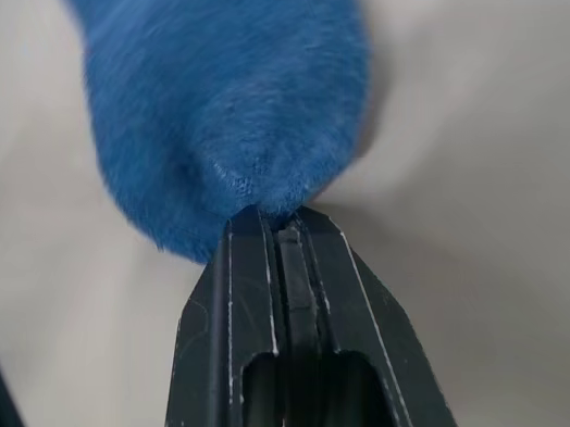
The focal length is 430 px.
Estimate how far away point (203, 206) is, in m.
0.099
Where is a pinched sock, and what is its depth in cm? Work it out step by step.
Pixel: (214, 77)
Opposite edges: (88, 97), (364, 35)
Apparent size = sqrt((364 - 88)**2 + (97 - 35)**2) = 283 px
True size ~ 7.1 cm
Depth = focal length * true size / apparent size = 430 * 7.1 / 283 = 10.8 cm
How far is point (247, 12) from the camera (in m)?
0.101
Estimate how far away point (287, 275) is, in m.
0.069
